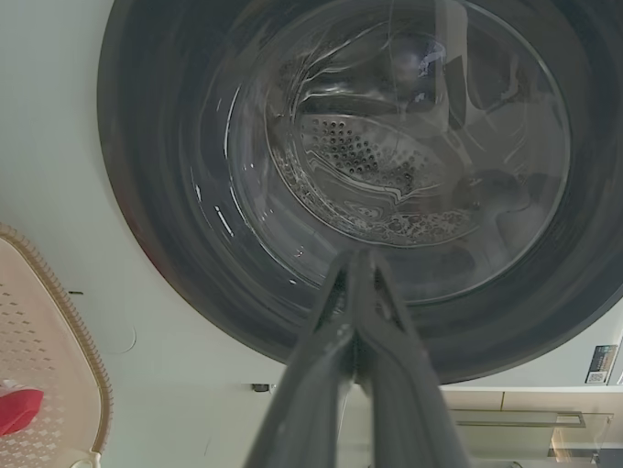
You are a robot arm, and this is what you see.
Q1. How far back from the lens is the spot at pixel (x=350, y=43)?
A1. ~36.8 cm.

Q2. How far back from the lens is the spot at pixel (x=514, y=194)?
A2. ~38.9 cm.

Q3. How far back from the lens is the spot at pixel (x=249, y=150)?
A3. ~42.2 cm.

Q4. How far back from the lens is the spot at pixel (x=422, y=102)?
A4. ~38.6 cm.

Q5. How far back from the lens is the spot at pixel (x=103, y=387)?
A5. ~47.7 cm.

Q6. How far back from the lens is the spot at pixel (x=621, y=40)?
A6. ~28.3 cm.

